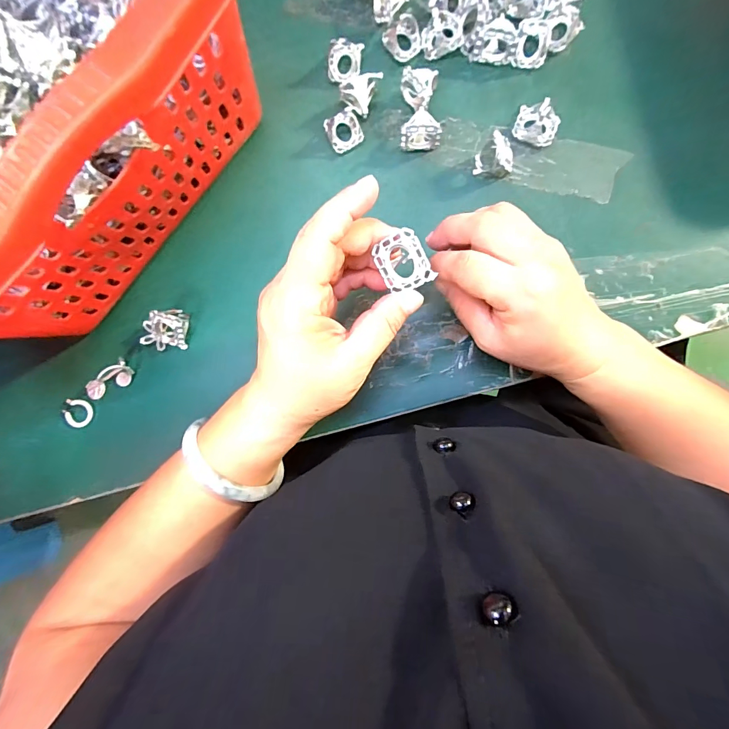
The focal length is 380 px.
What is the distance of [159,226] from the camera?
29.5 centimetres

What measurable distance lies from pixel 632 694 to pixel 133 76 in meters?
0.288

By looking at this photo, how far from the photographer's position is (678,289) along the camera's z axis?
283 millimetres

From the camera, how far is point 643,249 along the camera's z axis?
0.286m

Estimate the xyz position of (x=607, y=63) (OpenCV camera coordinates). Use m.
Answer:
(0.190, -0.235, 0.299)

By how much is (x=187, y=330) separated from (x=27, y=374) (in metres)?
0.149

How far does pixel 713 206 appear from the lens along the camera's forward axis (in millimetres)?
282

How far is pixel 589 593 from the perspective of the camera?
131mm

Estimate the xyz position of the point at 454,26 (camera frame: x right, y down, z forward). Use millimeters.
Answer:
(70, -263, 298)

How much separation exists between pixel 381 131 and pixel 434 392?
214 mm

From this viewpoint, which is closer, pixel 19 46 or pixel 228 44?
pixel 19 46

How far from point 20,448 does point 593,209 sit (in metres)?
0.505

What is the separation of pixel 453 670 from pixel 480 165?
12.34 inches

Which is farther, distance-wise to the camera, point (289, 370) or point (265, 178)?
point (265, 178)

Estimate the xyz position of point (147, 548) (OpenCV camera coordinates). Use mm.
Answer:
(-130, 110, 228)

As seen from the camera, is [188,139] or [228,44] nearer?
[228,44]

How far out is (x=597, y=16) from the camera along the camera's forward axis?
30.3cm

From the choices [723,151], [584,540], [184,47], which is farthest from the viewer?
[723,151]

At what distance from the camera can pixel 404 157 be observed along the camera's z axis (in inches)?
12.09

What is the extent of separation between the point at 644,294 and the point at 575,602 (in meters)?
0.248

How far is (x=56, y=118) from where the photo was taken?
0.534 ft

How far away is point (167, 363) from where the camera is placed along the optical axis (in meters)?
0.314

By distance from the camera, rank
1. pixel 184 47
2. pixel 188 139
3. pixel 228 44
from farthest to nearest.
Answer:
1. pixel 188 139
2. pixel 228 44
3. pixel 184 47
